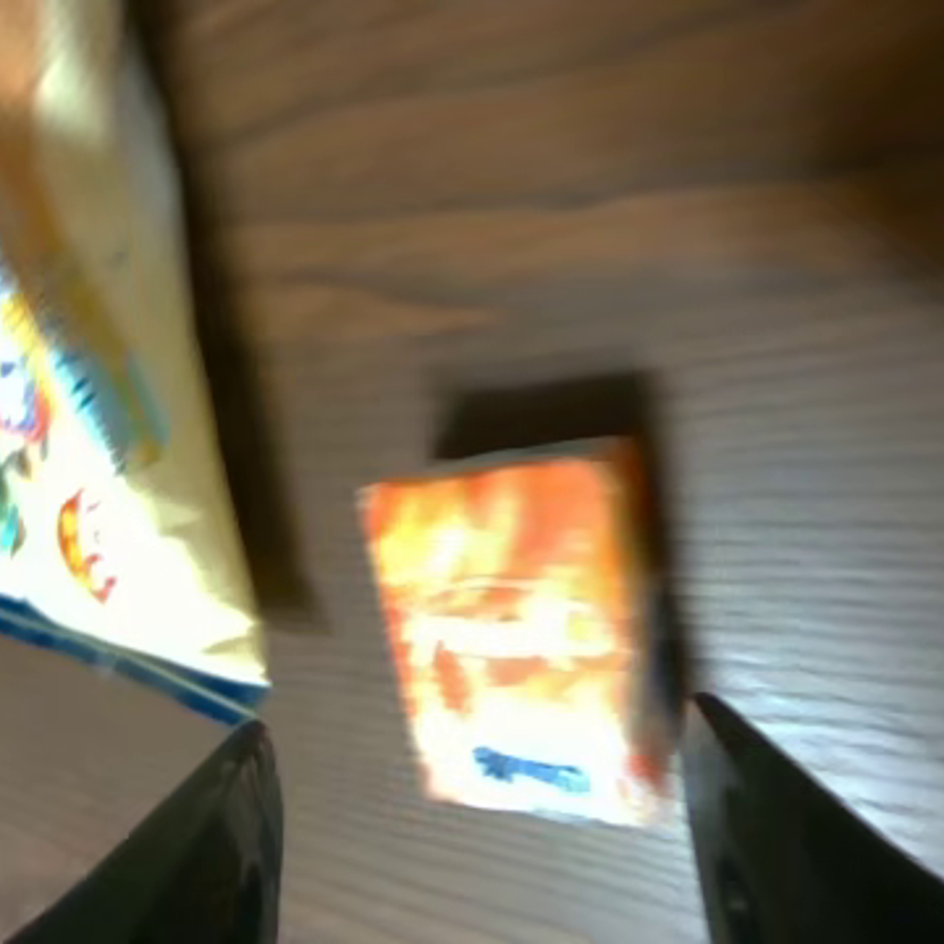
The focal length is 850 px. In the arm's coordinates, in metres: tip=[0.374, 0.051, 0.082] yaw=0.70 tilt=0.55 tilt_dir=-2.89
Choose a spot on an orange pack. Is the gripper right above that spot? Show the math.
Orange pack: pixel (502, 538)
Spot straight below the gripper: (641, 596)
Offset right in the picture ≈ -0.023 m
Offset up in the picture ≈ 0.012 m
Picture right, in the arm's axes = (cos(yaw), sin(yaw)) = (cos(0.70), sin(0.70)) = (0.765, 0.644)
Picture up, in the arm's axes = (-sin(yaw), cos(yaw)) = (-0.644, 0.765)
Move = offset right × picture right + offset up × picture up = -0.023 × (0.765, 0.644) + 0.012 × (-0.644, 0.765) = (-0.025, -0.006) m
Target = tip + move = (0.374, 0.051) + (-0.025, -0.006) = (0.349, 0.045) m
Length of the move = √((-0.025)² + (-0.006)²) = 0.026 m
Lined up (within 0.02 m)? 0.026 ≥ 0.02, so no
